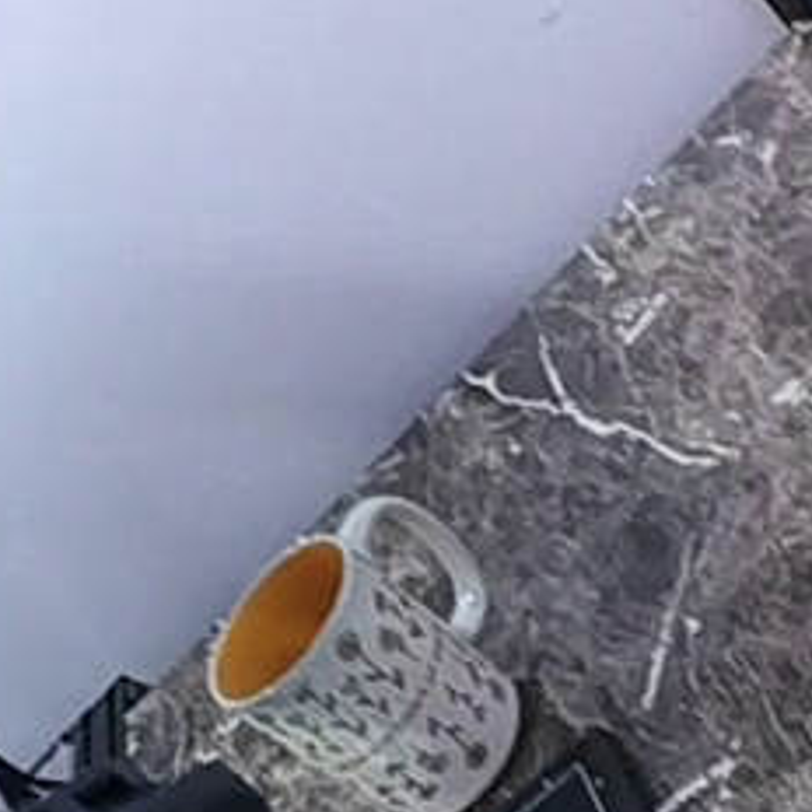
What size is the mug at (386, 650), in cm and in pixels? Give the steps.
Physical size ≈ 13.5 cm
Opposite edges: (263, 574), (516, 731)
Size in the image = sqrt((516 - 263)^2 + (731 - 574)^2) = 298 px
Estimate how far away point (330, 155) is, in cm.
77.4
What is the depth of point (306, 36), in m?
0.736
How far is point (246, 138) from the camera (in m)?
0.761
